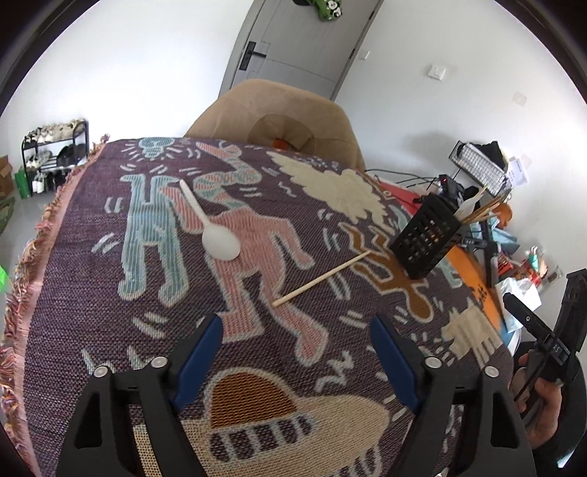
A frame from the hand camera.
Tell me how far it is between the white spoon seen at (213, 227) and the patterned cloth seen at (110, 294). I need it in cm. Around 13.6 cm
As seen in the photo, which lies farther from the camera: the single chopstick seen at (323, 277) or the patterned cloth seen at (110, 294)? The single chopstick
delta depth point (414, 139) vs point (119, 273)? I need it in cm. Around 78.1 cm
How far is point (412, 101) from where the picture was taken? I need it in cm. Around 90.2 cm
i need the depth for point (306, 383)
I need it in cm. Around 16.4 cm
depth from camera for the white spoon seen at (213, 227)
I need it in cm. Around 24.5 cm
